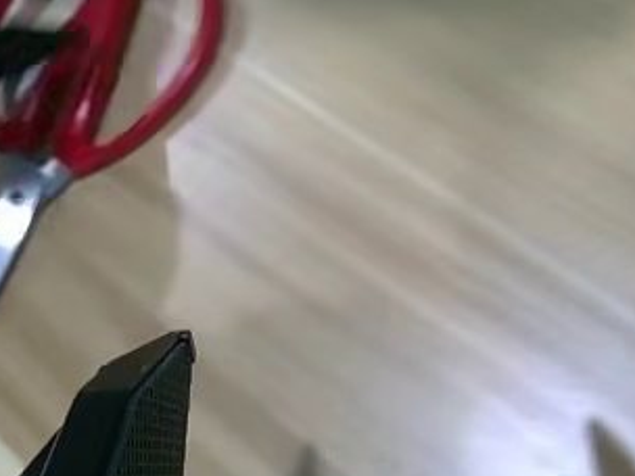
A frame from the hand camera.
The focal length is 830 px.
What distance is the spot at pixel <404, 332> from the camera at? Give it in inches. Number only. 9.3
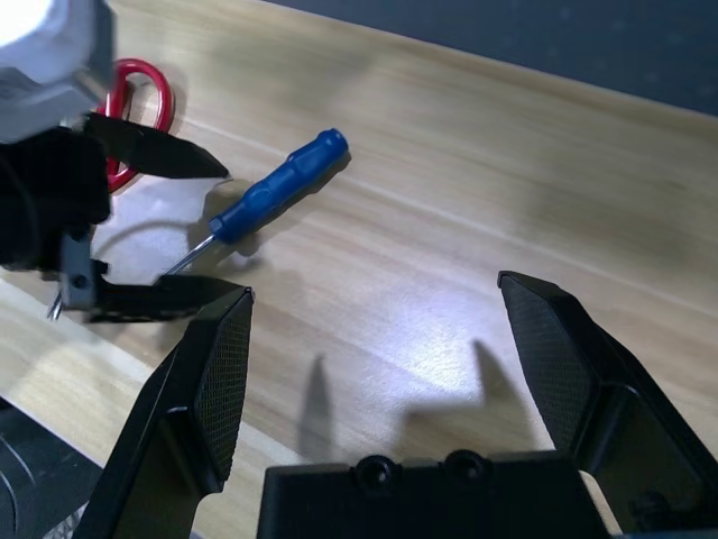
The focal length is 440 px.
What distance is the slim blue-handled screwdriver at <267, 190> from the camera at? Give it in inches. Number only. 9.5
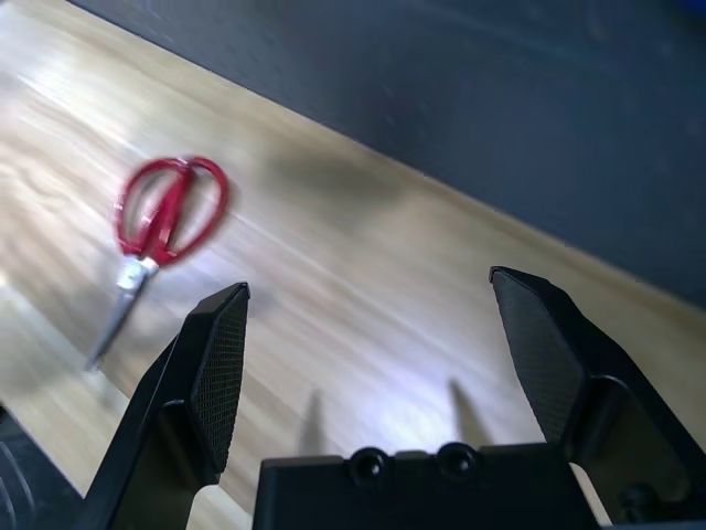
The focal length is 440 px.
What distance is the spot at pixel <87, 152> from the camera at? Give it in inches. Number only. 14.3
